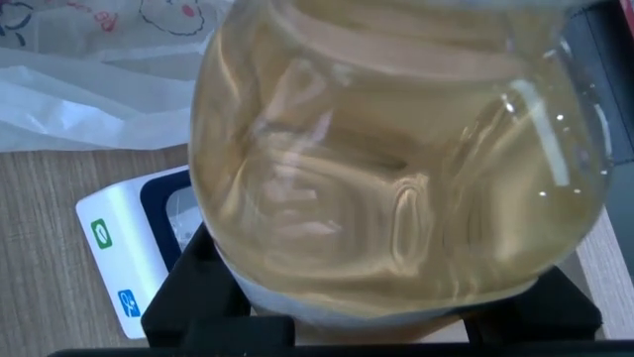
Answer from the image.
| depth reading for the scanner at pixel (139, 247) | 0.186 m. |
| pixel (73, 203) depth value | 0.211 m. |
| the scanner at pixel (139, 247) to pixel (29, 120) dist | 0.083 m. |
